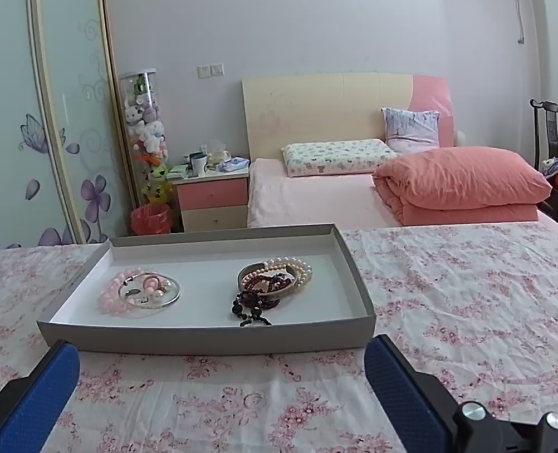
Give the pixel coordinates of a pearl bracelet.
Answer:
[292,264]

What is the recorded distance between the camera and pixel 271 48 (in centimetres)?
209.2

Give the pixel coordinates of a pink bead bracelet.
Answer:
[111, 298]

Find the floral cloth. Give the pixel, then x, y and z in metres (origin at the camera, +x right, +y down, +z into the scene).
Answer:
(277, 436), at (0.004, 0.146, 0.209)

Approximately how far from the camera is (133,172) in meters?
2.358

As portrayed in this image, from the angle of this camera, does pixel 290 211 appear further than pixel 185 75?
No

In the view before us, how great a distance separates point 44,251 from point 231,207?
160.2 centimetres

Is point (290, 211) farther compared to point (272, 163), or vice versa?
point (272, 163)

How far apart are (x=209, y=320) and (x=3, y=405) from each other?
0.947ft

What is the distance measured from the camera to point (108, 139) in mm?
2020

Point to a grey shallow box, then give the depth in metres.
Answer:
(200, 341), 0.277 metres

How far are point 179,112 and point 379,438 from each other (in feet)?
7.683

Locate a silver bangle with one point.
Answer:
(169, 301)

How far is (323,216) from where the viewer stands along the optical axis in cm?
138.3

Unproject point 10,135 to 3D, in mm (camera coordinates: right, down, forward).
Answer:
(-1097, -405, 1076)

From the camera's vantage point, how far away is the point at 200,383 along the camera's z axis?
257mm

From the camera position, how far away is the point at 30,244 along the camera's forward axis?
3.926 ft

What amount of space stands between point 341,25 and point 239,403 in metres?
2.403

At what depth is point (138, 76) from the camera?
6.366ft

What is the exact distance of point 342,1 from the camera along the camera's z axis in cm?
197.7

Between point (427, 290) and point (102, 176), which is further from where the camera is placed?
point (102, 176)

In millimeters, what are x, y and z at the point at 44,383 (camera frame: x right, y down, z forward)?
(-61, 42, 69)
